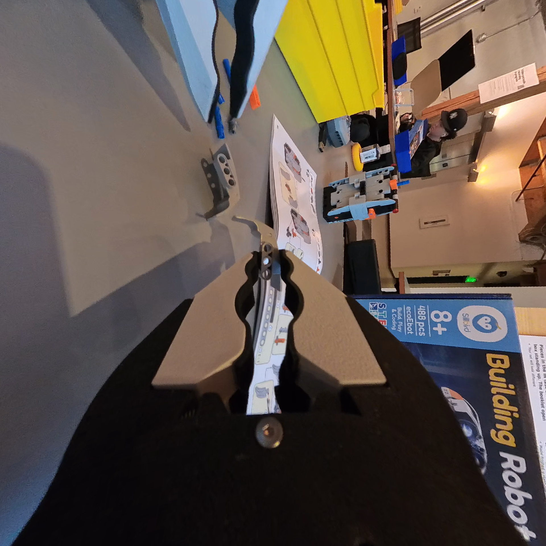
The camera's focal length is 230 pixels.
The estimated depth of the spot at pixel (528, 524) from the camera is 21 cm.
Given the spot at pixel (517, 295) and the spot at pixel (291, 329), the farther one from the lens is the spot at pixel (517, 295).
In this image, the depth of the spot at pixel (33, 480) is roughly 9 cm.
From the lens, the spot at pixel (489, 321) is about 27 cm away.
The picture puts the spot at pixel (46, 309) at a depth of 10 cm.
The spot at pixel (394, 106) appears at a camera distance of 198 cm.
